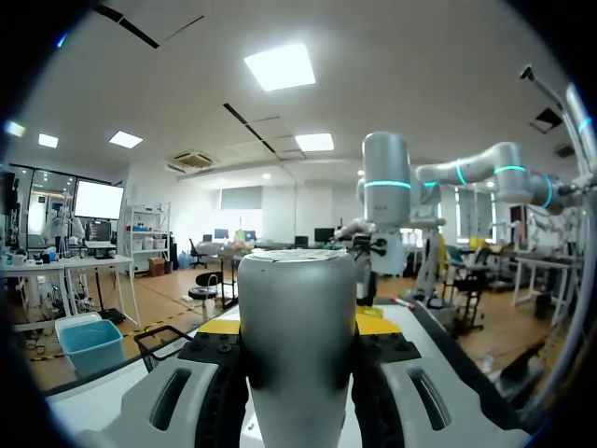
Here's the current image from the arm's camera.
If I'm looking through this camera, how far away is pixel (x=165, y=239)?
4.03 m
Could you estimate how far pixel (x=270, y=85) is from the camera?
1.67 m
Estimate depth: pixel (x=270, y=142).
3.25 m
